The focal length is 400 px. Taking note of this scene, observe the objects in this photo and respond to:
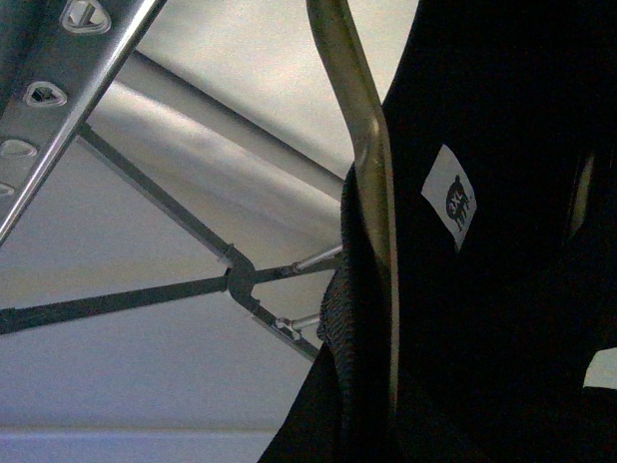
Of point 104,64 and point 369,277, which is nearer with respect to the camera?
point 369,277

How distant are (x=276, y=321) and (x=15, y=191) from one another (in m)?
0.835

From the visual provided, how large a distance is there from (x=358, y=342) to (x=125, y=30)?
173 mm

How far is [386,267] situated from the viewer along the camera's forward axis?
0.071m

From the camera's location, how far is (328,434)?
0.061 meters

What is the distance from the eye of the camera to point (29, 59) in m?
0.174

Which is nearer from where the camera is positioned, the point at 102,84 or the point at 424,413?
the point at 424,413

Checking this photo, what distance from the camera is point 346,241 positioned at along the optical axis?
0.075 meters

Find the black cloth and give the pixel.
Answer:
(486, 293)

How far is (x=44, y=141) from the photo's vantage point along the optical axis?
0.727 ft

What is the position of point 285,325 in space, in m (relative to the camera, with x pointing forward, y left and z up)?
(1.041, 0.062, -0.248)

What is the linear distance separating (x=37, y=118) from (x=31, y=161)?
0.138ft

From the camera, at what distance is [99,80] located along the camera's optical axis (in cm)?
19.3

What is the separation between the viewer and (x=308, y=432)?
6.1 centimetres

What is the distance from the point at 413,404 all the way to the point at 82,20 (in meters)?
0.191

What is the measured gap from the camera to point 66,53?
175mm

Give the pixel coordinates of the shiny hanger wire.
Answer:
[362, 125]

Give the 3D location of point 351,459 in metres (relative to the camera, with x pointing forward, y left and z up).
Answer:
(0.070, -0.008, -0.041)
